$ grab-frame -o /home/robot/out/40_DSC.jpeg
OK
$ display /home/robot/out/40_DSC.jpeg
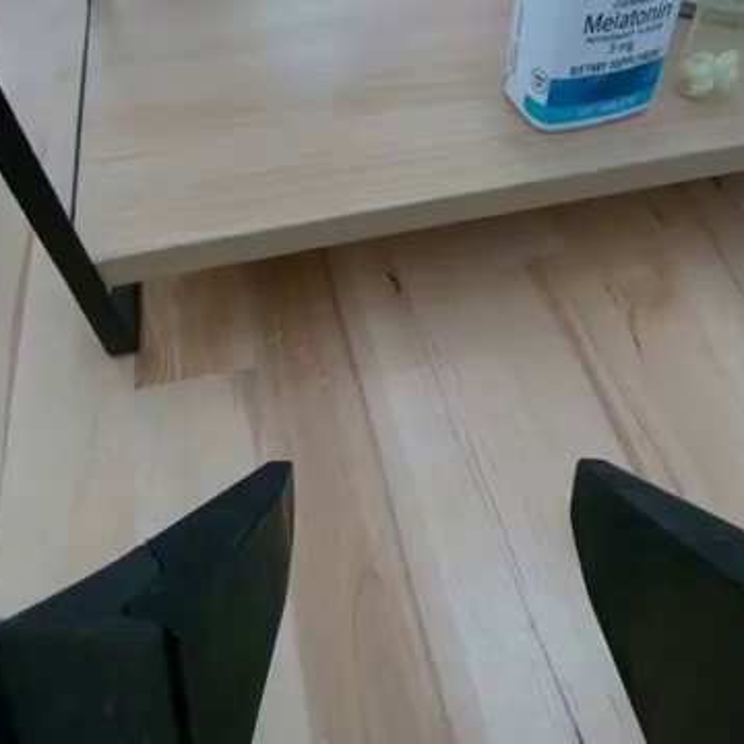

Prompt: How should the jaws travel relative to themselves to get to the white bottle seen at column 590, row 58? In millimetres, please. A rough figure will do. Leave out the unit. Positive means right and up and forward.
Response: [57, 75, 147]

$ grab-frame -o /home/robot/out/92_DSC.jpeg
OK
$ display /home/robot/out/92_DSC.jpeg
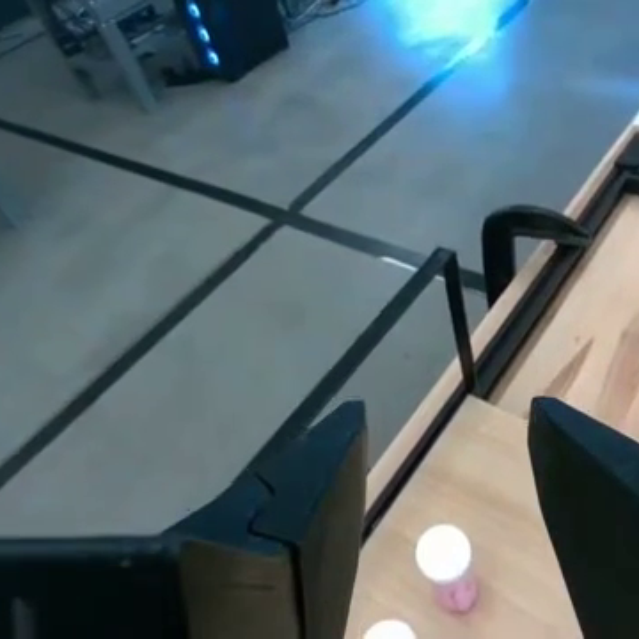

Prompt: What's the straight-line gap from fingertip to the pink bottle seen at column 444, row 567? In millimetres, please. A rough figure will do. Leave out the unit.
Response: 185

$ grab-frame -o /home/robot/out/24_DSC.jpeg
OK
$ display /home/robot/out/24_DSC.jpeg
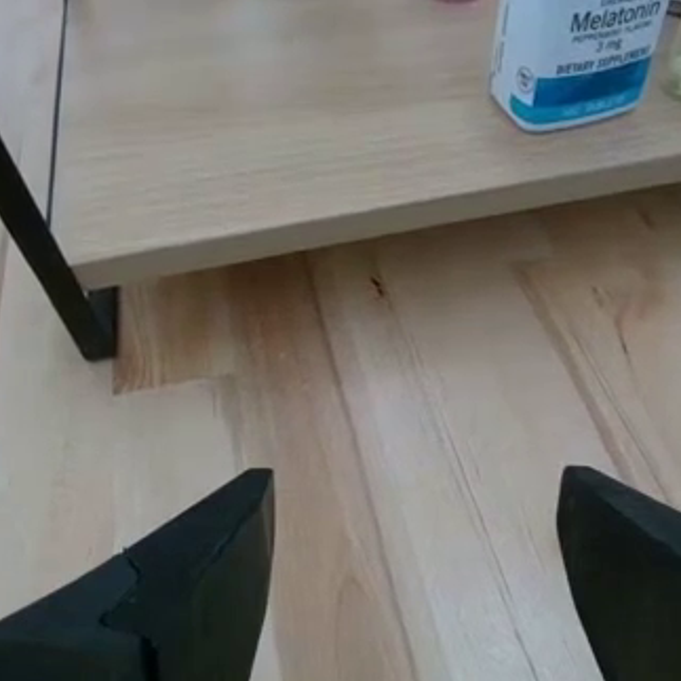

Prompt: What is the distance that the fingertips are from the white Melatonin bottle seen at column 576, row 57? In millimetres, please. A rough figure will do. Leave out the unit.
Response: 175

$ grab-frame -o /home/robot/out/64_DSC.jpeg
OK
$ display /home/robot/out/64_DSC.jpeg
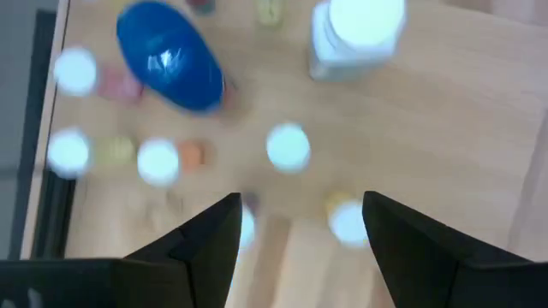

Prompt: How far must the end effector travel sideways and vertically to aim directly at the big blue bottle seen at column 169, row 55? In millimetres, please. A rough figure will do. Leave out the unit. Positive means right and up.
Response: [-62, 56]

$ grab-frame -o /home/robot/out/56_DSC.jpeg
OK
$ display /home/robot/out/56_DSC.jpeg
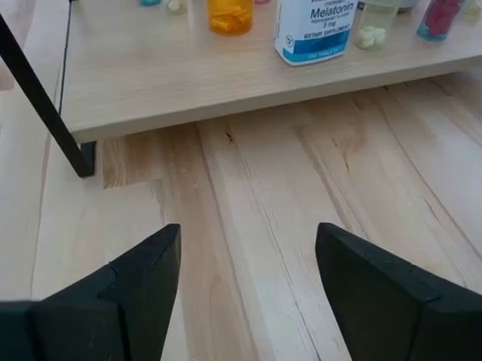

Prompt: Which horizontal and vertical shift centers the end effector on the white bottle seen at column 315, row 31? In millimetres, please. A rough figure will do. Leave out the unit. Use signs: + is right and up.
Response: [51, 73]

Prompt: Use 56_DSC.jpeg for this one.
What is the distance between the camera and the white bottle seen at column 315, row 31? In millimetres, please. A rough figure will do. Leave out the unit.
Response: 223

